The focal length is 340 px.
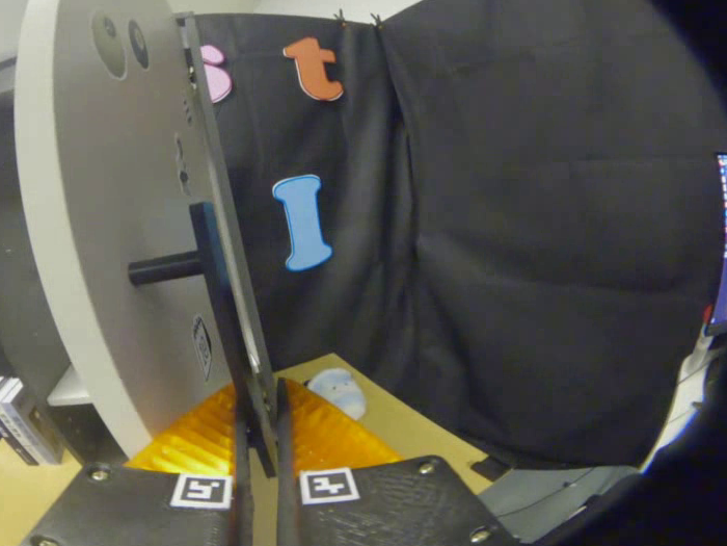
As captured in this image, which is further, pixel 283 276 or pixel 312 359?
pixel 312 359

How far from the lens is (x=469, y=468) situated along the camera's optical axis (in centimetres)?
53.4

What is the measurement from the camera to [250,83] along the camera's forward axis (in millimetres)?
826

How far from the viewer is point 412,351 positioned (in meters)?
1.395

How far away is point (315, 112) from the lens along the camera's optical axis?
0.969 m

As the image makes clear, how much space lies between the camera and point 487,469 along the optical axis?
20.33 inches

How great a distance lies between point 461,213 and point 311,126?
0.590m

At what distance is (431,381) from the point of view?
137.9cm

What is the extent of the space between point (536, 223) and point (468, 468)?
0.755m

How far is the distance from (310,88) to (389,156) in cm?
38.6

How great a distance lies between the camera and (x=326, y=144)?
39.84 inches

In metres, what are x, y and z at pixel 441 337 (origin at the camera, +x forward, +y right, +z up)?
(1.315, 0.322, -0.288)

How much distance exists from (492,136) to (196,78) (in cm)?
88.4

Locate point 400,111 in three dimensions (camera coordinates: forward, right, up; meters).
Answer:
(1.144, 0.177, 0.671)

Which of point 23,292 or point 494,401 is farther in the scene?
point 494,401

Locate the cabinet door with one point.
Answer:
(98,206)

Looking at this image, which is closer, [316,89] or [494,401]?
[316,89]

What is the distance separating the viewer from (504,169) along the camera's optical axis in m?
0.953
